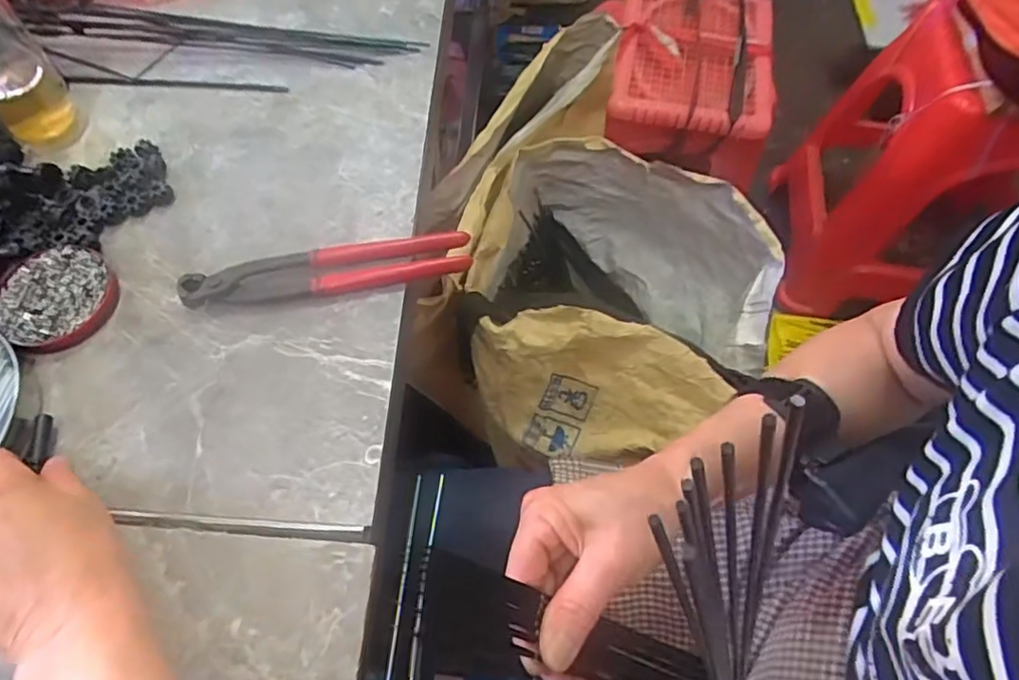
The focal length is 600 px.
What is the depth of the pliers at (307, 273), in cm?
43.1
